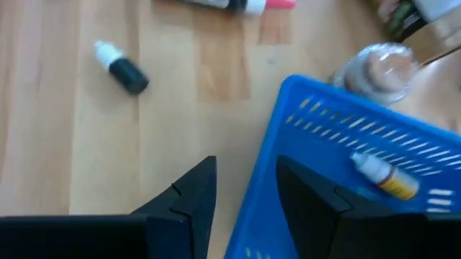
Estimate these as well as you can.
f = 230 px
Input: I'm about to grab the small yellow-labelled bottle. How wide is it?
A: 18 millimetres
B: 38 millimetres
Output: A
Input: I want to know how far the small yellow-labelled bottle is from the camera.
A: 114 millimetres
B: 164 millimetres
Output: B
